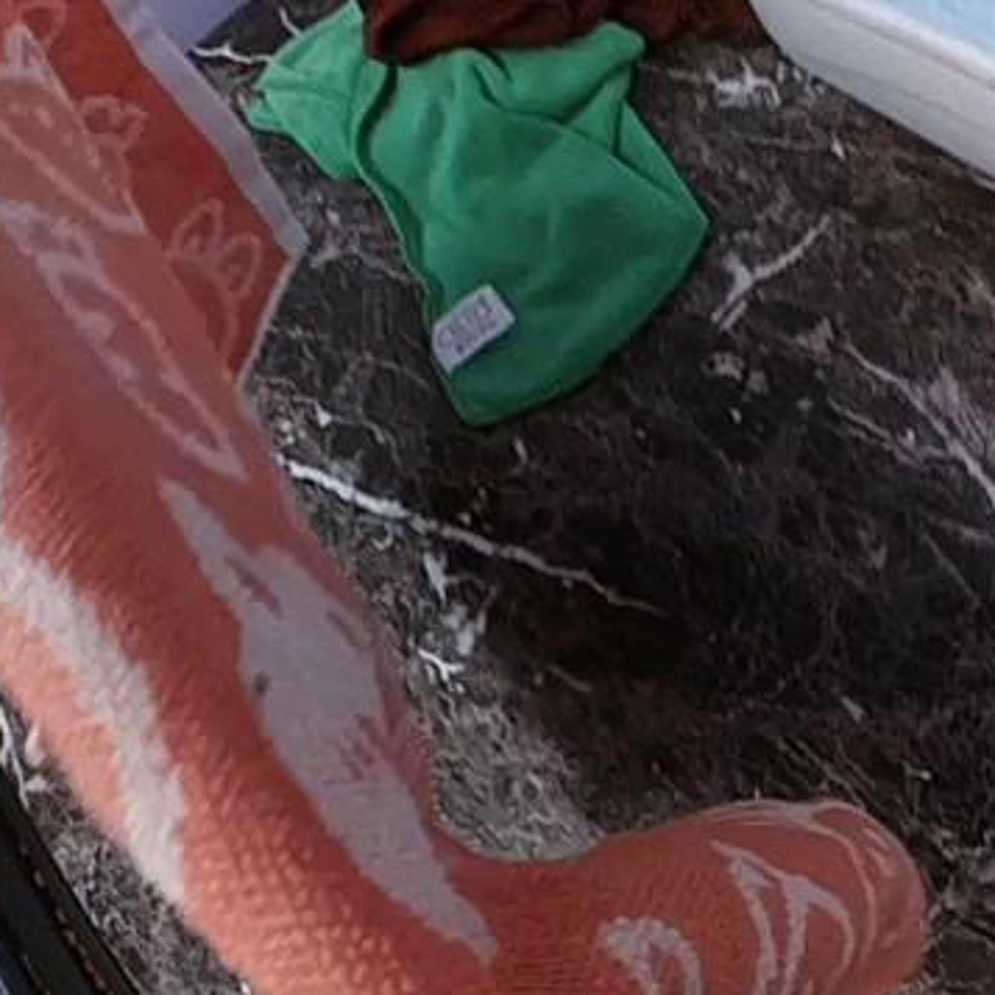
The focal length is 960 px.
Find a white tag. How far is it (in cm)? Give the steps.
Pixel: (477, 321)
Edges: (436, 351), (504, 301)
Apparent size = √((504 − 436)² + (351 − 301)²) = 84 px
Physical size ≈ 3.4 cm
Depth = focal length × physical size ÷ apparent size = 960 × 3.4 ÷ 84 = 38.9 cm
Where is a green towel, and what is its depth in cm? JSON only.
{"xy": [547, 224], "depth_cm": 37.6}
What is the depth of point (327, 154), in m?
0.422
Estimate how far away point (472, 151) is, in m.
0.381
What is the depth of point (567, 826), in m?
0.302
